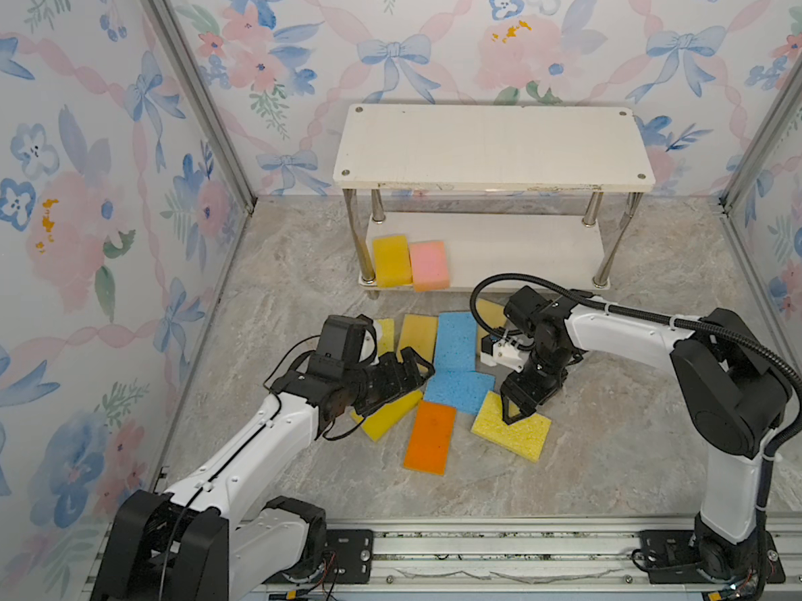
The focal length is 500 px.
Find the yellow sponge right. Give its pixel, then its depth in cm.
(393, 267), 98.7 cm
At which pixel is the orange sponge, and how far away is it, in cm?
(429, 444), 85.6 cm
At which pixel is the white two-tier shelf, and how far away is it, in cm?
(543, 184), 77.4 cm
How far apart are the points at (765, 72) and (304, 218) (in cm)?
103.6
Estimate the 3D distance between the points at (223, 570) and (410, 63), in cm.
86.8
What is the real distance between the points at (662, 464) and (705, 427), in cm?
36.1
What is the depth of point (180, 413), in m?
0.94
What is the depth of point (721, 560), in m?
0.65
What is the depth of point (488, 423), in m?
0.86
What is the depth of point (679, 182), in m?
1.24
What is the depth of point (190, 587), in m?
0.40
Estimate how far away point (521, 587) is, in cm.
73.6
